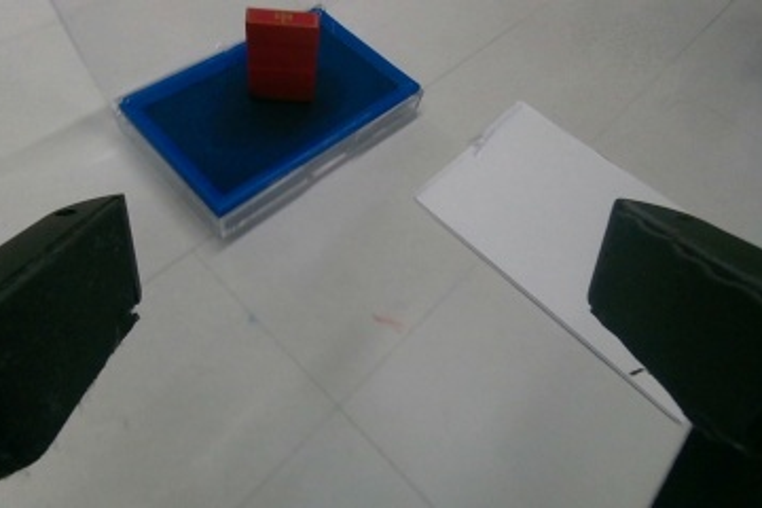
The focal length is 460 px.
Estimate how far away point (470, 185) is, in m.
0.24
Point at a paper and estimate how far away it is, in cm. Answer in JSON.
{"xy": [523, 195], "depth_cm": 23.9}
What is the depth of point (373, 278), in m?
0.21
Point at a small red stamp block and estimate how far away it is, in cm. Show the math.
Location: (280, 30)
Edges: (248, 55), (316, 55)
Apparent size = 316 - 248 = 68 px
True size: about 3.1 cm
Depth = focal length * true size / apparent size = 460 * 3.1 / 68 = 21.0 cm
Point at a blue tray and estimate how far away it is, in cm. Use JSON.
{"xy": [233, 140], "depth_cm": 21.8}
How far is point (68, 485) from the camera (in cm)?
15.5
